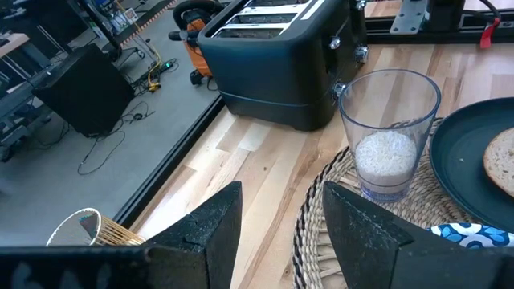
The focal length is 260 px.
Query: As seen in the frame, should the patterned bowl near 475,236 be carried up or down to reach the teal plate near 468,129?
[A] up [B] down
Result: A
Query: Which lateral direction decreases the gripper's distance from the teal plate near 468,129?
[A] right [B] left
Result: A
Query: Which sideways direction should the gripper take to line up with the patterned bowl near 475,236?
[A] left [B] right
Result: B
